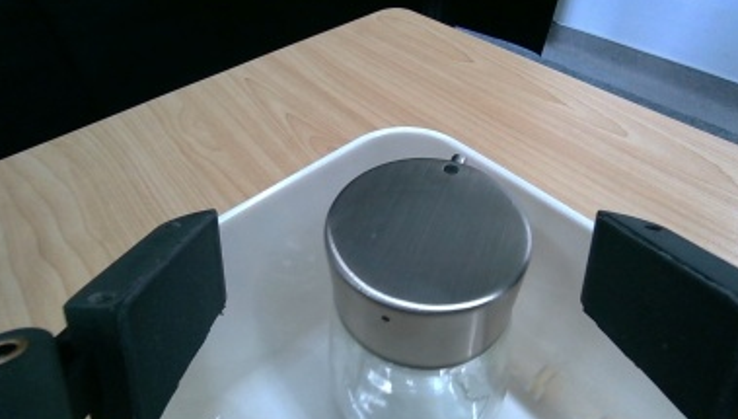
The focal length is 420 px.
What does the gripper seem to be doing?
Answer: It seems to be lining up its open jaws to grasp the metal-lidded container.
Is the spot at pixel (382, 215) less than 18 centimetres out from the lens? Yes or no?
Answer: yes
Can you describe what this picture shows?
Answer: A clear glass container with a brushed metal lid sits in a white tray on a wooden table, with dark gripper jaws on either side.
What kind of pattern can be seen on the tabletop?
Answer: The tabletop has a light wood-grain pattern.
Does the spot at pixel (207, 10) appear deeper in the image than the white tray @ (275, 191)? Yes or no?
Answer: yes
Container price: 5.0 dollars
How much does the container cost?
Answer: The container costs 5.0 dollars.
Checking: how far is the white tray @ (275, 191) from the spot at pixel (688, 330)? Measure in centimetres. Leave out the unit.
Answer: 11.3
